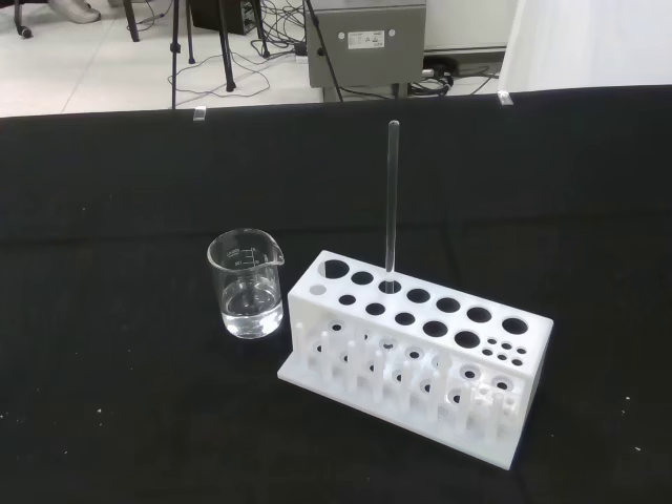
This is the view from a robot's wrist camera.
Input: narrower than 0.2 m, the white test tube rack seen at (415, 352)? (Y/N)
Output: Y
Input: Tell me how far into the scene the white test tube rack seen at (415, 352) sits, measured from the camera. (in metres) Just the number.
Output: 0.558
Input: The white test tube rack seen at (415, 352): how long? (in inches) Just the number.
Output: 9.0
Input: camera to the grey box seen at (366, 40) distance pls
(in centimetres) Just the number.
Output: 245.4
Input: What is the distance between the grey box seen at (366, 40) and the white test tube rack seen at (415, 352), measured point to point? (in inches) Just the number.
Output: 82.6
